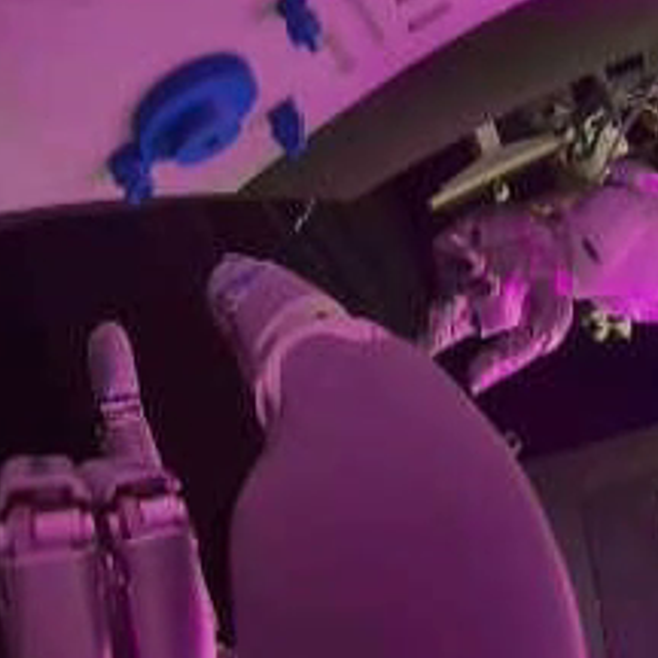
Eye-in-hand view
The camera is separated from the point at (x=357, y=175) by 0.57 m.
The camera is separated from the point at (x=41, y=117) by 0.12 m.
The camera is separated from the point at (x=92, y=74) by 0.12 m.
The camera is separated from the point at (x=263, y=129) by 0.26 m.
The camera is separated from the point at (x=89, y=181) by 0.19 m.
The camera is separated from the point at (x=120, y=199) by 0.23 m.
